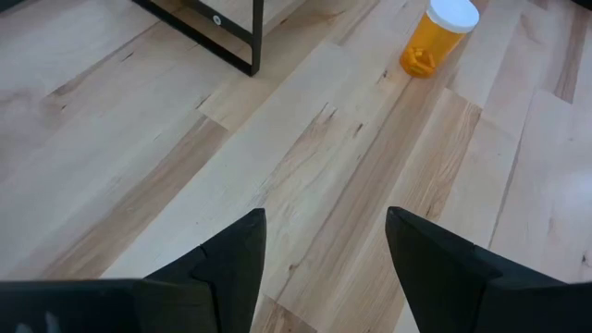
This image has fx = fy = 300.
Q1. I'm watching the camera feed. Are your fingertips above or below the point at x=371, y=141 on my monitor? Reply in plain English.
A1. In the picture, the fingertips are below the point at x=371, y=141.

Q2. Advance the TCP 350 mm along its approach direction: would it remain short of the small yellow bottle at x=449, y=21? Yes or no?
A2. No

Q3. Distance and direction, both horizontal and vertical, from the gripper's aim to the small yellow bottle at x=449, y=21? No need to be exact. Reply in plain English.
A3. About 115 mm to the right and 87 mm up.

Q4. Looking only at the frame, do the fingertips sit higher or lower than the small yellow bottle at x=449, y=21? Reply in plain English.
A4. The fingertips are lower in the frame.

